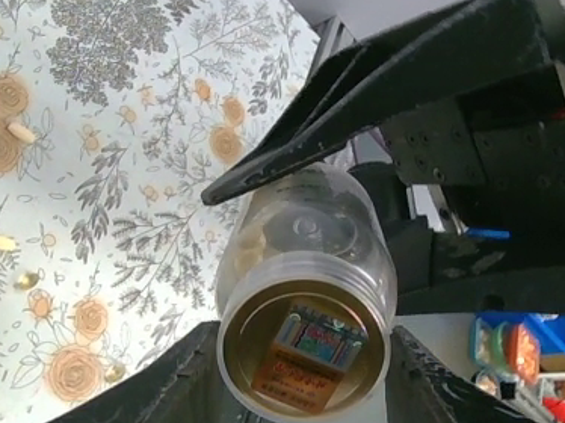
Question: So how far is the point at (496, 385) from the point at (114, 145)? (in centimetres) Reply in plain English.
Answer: Straight-line distance, the point at (496, 385) to the point at (114, 145): 63.4 centimetres.

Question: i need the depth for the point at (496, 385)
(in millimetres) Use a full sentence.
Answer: Looking through the camera, the point at (496, 385) is about 822 millimetres away.

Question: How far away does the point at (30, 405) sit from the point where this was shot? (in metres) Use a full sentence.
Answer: The point at (30, 405) has a depth from the camera of 0.393 metres.

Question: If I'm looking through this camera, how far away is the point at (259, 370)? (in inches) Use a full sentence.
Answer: The point at (259, 370) has a depth from the camera of 4.2 inches.

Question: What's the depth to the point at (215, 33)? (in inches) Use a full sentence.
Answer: Seen from the camera, the point at (215, 33) lies at a depth of 24.1 inches.

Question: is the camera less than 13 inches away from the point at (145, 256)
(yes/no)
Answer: No.

